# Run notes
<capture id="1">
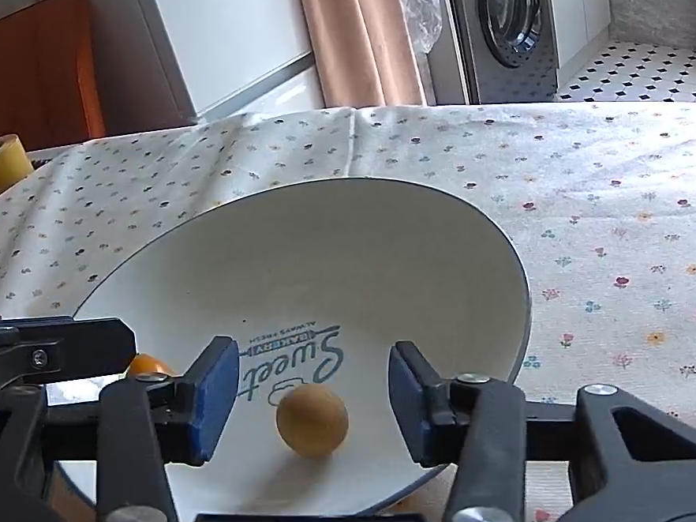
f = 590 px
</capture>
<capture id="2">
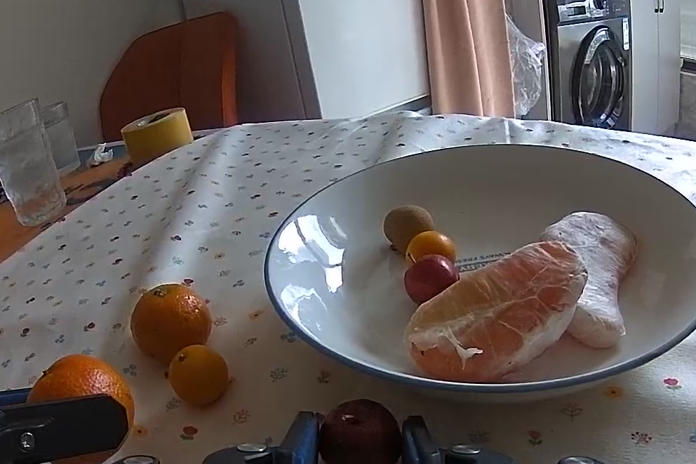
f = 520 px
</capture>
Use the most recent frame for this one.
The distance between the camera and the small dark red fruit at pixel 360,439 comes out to 12.4 cm.
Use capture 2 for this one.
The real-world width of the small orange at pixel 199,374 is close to 2.6 cm.
